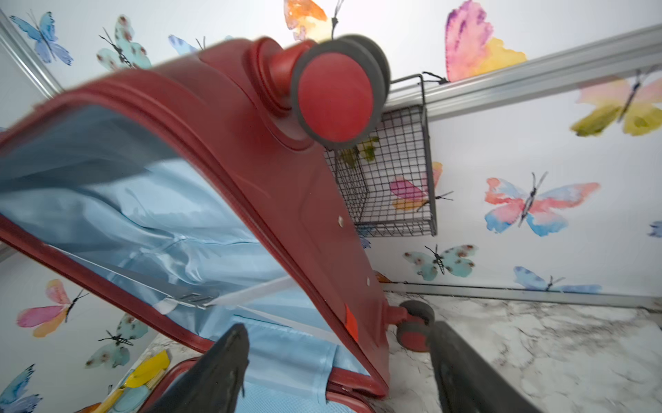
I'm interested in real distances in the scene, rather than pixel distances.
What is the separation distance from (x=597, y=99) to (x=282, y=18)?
0.452 metres

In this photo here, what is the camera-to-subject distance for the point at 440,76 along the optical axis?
0.333 m

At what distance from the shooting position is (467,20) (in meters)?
0.296

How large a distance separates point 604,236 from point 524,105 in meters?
0.266

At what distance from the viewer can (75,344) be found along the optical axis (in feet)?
1.893

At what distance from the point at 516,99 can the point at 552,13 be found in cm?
9.0

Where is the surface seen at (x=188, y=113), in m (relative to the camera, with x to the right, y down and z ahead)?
(-0.067, -0.040, 0.108)

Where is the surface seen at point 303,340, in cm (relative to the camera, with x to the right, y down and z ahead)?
(-4.5, 20.7, 37.9)

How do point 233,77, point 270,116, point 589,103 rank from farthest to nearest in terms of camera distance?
point 589,103 > point 270,116 > point 233,77

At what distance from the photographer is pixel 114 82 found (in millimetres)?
98

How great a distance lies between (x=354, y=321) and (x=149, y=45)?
613mm

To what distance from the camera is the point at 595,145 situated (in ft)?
1.074

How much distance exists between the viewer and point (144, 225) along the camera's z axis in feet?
1.025

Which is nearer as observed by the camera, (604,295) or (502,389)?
(502,389)

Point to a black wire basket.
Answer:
(394, 178)

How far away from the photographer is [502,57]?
30.4cm

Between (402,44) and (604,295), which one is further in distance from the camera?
(604,295)

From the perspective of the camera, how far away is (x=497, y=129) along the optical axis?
355mm
